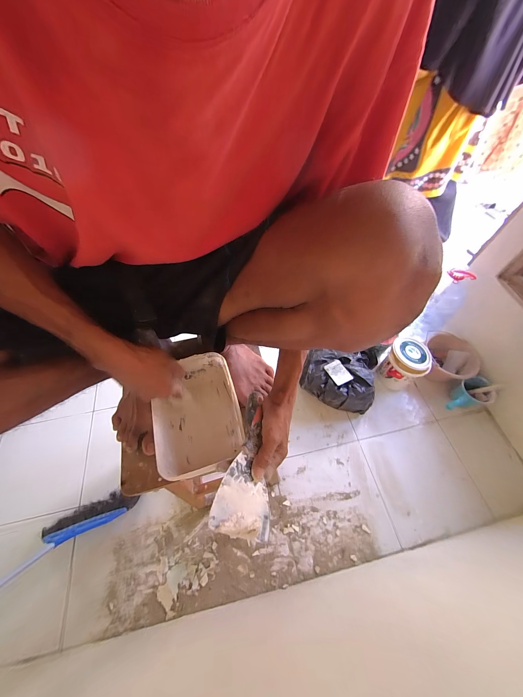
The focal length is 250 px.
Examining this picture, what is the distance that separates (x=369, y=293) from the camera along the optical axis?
0.155m

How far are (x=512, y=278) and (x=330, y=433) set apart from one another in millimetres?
1039

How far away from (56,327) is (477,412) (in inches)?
67.07

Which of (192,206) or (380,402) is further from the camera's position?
(380,402)

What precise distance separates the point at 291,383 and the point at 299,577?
0.928 meters

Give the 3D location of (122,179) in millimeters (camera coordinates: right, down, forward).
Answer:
(-95, -115, 169)

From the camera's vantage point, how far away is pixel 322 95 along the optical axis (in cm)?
17.5

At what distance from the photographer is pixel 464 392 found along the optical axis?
1.140m

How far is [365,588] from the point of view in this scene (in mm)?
846

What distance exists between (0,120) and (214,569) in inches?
47.38

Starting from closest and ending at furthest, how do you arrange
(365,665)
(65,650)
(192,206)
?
(192,206), (365,665), (65,650)

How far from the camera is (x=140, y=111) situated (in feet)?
0.447

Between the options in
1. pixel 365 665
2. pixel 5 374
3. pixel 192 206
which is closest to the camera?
pixel 192 206

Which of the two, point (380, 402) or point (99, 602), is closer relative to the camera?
point (99, 602)

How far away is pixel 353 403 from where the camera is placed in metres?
1.076

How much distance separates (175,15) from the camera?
0.351 feet

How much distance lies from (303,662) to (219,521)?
919 millimetres

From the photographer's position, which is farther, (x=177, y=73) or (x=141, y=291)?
(x=141, y=291)

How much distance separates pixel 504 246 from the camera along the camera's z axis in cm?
106.1

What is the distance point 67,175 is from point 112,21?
3.43 inches

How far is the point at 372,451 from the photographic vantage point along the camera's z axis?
1.106 m

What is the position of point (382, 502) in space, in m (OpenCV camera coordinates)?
(0.488, 0.621, 1.000)

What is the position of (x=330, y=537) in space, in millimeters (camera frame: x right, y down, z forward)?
(265, 728, 950)
